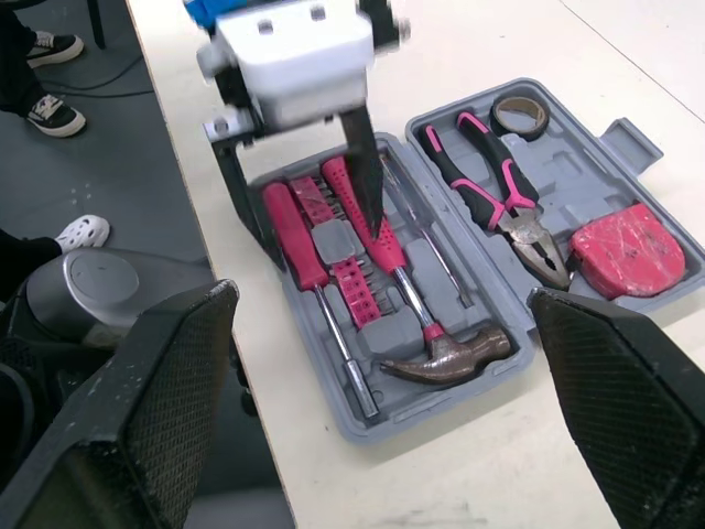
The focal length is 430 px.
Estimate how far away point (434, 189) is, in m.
0.299
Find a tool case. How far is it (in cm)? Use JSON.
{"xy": [584, 175], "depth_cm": 30.1}
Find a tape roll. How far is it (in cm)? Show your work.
Pixel: (534, 109)
Edge pixels: (490, 112), (547, 123)
Apparent size = sqrt((547 - 490)^2 + (123 - 112)^2) = 58 px
Real size: about 4.4 cm
Distance = focal length * real size / apparent size = 430 * 4.4 / 58 = 32.6 cm
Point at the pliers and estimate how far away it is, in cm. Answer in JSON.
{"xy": [512, 217], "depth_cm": 29.3}
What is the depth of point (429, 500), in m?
0.229
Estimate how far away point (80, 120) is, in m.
1.226
